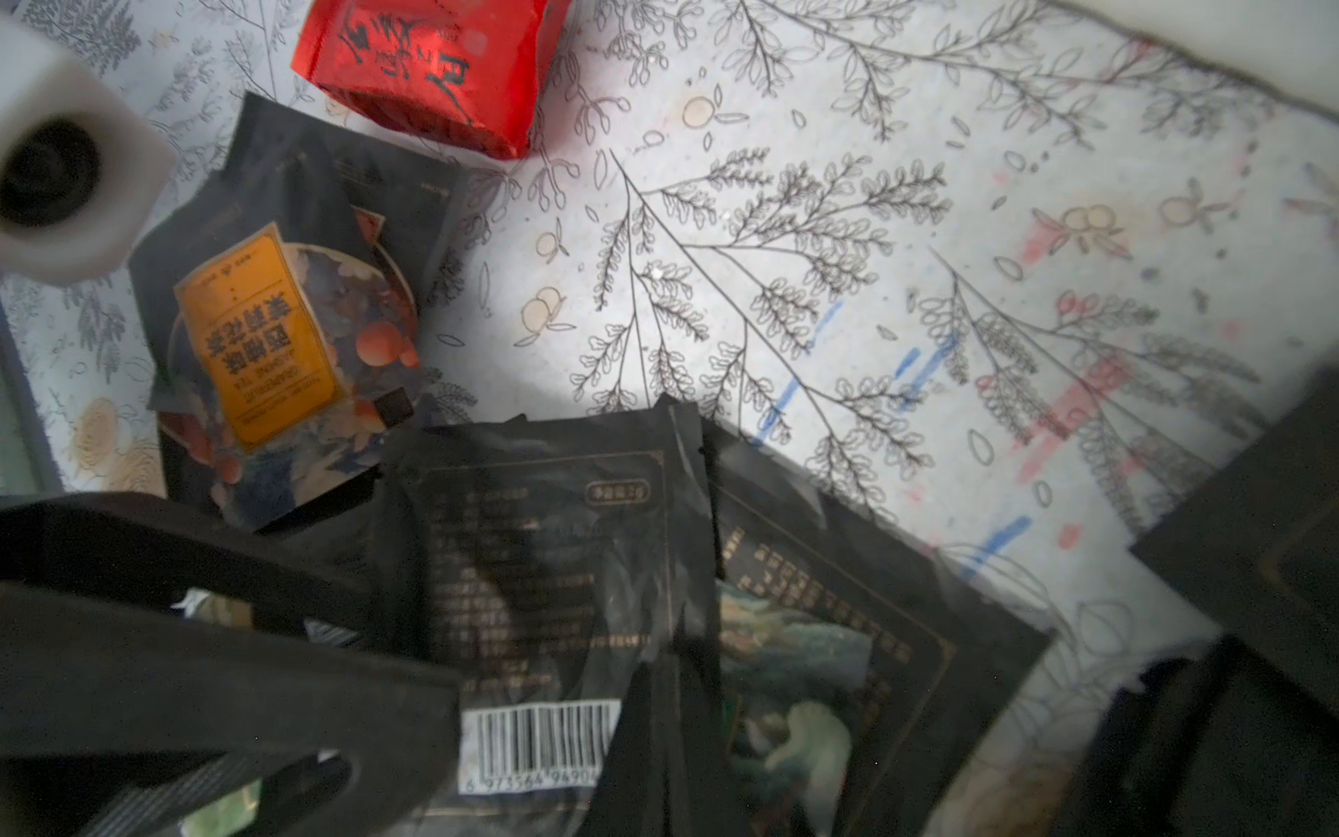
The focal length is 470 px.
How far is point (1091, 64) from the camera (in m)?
0.103
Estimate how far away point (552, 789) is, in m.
0.100
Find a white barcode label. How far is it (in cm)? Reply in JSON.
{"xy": [527, 745], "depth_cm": 10.2}
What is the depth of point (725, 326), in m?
0.119
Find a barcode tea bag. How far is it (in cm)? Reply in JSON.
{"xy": [551, 518], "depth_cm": 11.2}
